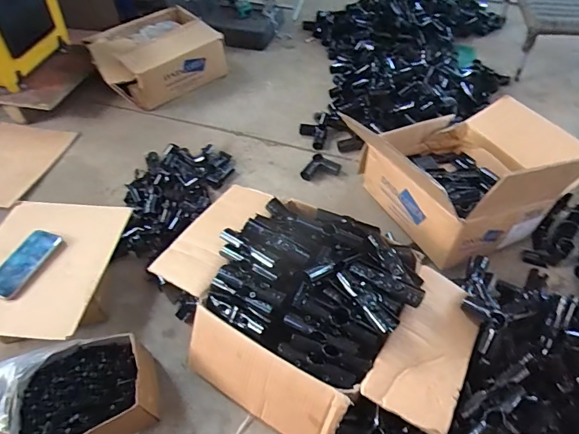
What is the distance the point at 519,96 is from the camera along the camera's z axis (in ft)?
4.520

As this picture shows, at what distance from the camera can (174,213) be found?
38.84 inches

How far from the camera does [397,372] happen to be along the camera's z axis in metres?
0.639

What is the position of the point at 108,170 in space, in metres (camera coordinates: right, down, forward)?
(-0.501, -0.130, 1.191)

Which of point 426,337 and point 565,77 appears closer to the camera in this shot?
point 426,337

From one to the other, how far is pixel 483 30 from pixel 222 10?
99.4 centimetres

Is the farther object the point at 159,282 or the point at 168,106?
the point at 168,106

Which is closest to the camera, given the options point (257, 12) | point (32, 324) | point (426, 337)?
point (426, 337)

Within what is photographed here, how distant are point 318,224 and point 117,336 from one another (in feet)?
1.347

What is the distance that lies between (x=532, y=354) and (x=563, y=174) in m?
0.338

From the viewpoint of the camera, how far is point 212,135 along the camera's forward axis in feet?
4.024

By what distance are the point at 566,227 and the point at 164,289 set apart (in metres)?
0.915

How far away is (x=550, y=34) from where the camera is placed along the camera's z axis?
124.6 centimetres

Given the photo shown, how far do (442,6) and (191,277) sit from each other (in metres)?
1.443

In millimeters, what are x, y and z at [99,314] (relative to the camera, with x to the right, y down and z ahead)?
(-377, 195, 858)

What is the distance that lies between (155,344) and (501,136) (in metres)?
0.942

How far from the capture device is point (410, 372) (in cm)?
64.3

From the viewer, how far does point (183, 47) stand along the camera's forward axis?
4.308ft

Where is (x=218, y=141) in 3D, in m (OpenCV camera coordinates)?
(-0.198, -0.215, 1.195)

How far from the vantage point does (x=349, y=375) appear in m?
0.638

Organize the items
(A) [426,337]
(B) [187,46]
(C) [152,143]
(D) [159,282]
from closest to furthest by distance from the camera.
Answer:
(A) [426,337], (D) [159,282], (C) [152,143], (B) [187,46]

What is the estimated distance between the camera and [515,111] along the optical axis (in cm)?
99.3

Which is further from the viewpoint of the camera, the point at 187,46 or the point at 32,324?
the point at 187,46
